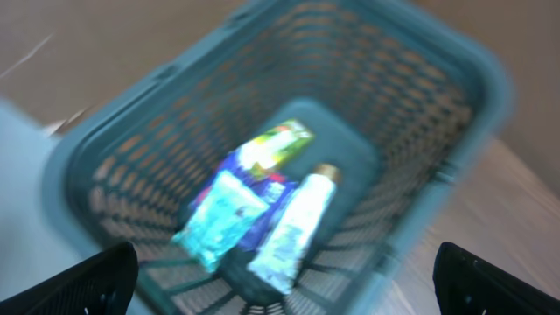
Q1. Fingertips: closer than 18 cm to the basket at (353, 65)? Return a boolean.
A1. False

